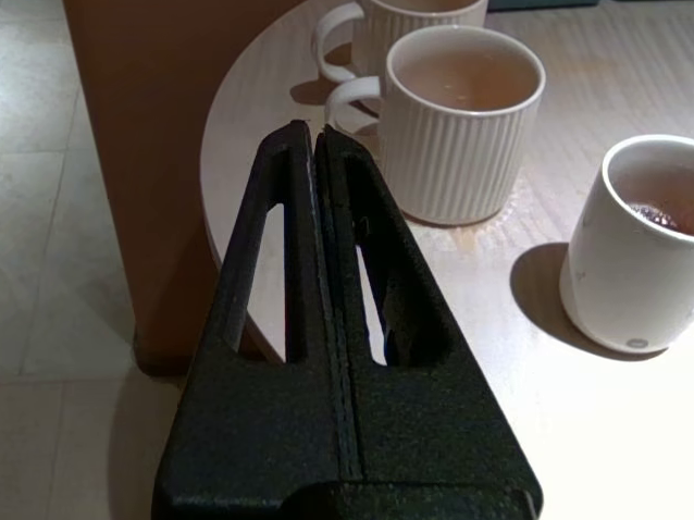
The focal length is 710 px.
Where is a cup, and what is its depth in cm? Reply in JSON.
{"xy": [458, 89], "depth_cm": 47.6}
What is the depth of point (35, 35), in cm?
198.2
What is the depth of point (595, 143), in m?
0.522
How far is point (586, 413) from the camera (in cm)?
36.4
